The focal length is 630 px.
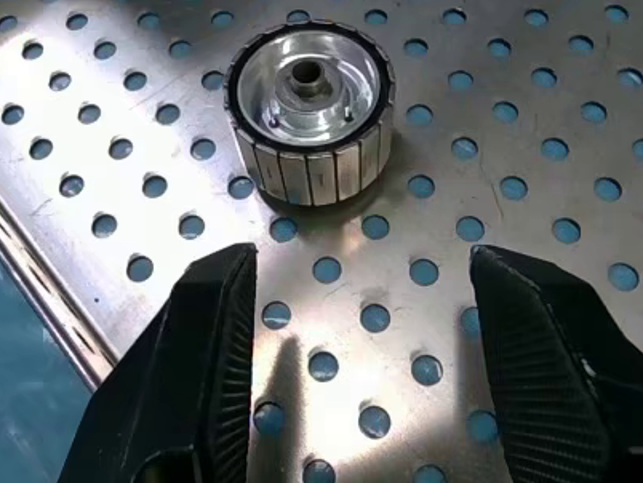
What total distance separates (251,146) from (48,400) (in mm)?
66

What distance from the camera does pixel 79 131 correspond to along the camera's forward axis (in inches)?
5.96

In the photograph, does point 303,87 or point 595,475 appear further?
point 303,87

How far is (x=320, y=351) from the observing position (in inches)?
5.02

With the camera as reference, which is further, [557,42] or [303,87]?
[557,42]

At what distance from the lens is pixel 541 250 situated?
0.440 ft

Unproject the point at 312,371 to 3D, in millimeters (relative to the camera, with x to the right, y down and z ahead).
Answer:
(-2, 26, 126)

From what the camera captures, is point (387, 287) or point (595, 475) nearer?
point (595, 475)

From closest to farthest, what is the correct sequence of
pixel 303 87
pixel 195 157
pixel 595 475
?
pixel 595 475 → pixel 303 87 → pixel 195 157

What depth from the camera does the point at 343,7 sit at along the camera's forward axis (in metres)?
0.162

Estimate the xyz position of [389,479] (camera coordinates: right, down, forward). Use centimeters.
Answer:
(1.2, 4.3, 11.8)

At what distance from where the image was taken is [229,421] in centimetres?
7.8

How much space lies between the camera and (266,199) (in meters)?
0.142

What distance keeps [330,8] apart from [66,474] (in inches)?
5.26

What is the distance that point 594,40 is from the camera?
0.155m

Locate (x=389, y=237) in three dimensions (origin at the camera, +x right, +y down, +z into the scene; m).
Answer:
(0.015, -0.001, 0.137)

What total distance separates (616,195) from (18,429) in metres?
0.135

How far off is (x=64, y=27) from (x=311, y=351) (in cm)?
11.3

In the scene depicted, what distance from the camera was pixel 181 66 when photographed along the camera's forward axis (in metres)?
0.158

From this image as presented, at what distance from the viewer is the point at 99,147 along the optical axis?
0.149 metres

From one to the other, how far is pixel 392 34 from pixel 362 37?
0.037 m

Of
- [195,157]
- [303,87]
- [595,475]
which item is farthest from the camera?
[195,157]

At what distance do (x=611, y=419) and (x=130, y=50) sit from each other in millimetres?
143
